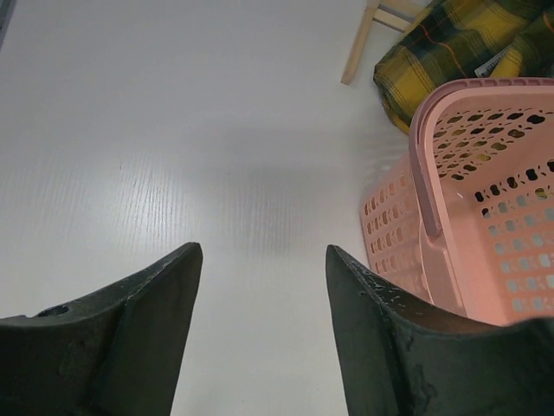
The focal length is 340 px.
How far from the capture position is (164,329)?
0.344ft

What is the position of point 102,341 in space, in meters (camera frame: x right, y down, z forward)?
(-0.037, 0.028, 0.071)

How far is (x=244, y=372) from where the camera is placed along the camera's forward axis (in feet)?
1.106

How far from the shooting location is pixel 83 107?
1.273 feet

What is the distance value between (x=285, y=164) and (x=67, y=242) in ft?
0.820

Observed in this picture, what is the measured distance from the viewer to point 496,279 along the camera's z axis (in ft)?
1.332

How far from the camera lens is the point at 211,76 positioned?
0.428 metres

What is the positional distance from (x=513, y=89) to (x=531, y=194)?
0.137 m

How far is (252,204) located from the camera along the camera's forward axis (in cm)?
38.9

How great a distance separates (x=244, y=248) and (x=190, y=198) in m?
0.082

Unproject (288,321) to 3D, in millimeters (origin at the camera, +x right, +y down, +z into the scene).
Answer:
(14, 118, 358)

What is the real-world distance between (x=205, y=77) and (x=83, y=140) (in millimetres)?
163

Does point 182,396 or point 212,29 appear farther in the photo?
point 212,29

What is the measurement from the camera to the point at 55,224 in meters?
0.347

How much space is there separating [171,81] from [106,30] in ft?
0.357

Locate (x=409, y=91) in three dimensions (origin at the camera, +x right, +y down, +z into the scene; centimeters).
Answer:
(17.4, -15.5, 43.9)

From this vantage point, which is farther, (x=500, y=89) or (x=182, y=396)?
(x=182, y=396)

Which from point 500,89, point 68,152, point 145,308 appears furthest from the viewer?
point 68,152

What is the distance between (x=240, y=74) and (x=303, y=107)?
0.302ft

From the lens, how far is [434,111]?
10.09 inches

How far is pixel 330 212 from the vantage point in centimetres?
40.3

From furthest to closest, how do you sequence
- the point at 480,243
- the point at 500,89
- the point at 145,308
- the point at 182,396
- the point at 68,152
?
the point at 480,243, the point at 68,152, the point at 182,396, the point at 500,89, the point at 145,308

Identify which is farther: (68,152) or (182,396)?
(68,152)
